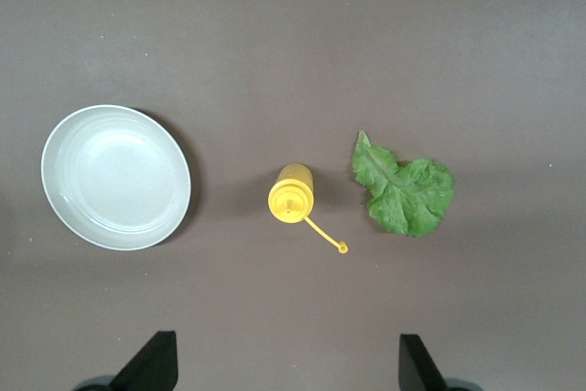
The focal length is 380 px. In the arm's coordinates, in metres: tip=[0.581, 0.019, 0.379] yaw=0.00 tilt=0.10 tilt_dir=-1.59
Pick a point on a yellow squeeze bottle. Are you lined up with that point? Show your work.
Yellow squeeze bottle: pixel (291, 196)
Going straight down, the gripper lands at: (303, 213)
Error right in the picture ≈ -0.013 m
Error up in the picture ≈ 0.017 m
Picture right, in the arm's axes = (cos(yaw), sin(yaw)) = (cos(0.00), sin(0.00)) = (1.000, 0.000)
Picture up, in the arm's axes = (-sin(yaw), cos(yaw)) = (0.000, 1.000)
Move = error right × picture right + error up × picture up = -0.013 × (1.000, 0.000) + 0.017 × (0.000, 1.000) = (-0.013, 0.017) m
Target = tip + move = (0.581, 0.019) + (-0.013, 0.017) = (0.568, 0.036) m
Length of the move = √((-0.013)² + 0.017²) = 0.021 m
Lined up (within 0.02 m)? 0.021 ≥ 0.02, so no
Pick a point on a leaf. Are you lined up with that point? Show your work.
Leaf: pixel (413, 195)
Going straight down, the gripper lands at: (303, 213)
Error right in the picture ≈ 0.149 m
Error up in the picture ≈ -0.010 m (measured in the arm's xy plane; from this camera angle, the point appears above the landing spot)
Picture right, in the arm's axes = (cos(yaw), sin(yaw)) = (cos(0.00), sin(0.00)) = (1.000, 0.000)
Picture up, in the arm's axes = (-sin(yaw), cos(yaw)) = (0.000, 1.000)
Move = error right × picture right + error up × picture up = 0.149 × (1.000, 0.000) + (-0.010) × (0.000, 1.000) = (0.149, -0.010) m
Target = tip + move = (0.581, 0.019) + (0.149, -0.010) = (0.730, 0.009) m
Length of the move = √(0.149² + (-0.010)²) = 0.149 m
Lined up (within 0.02 m)? 0.149 ≥ 0.02, so no
